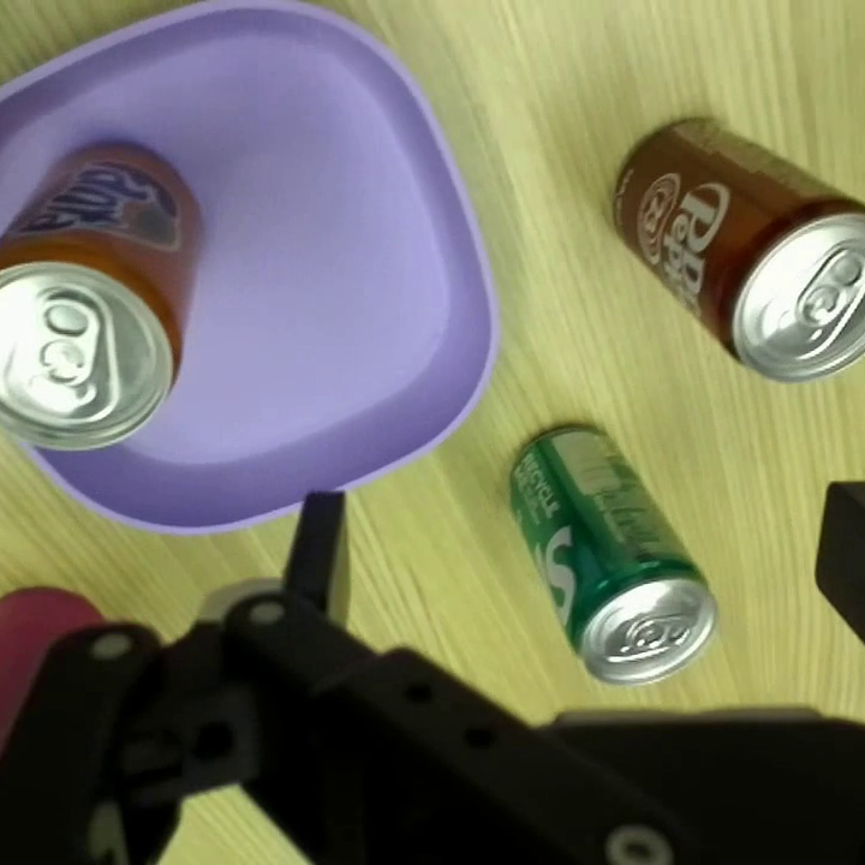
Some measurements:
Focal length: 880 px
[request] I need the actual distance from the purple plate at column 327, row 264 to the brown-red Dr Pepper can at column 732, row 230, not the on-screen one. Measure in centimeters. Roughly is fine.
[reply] Roughly 15 cm.
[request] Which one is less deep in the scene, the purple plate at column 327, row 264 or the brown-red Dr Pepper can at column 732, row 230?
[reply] The brown-red Dr Pepper can.
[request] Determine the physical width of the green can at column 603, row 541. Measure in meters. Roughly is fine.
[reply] Roughly 0.05 m.
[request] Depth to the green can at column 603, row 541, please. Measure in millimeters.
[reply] Roughly 330 mm.
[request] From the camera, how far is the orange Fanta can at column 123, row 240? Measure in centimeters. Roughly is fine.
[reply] Roughly 23 cm.
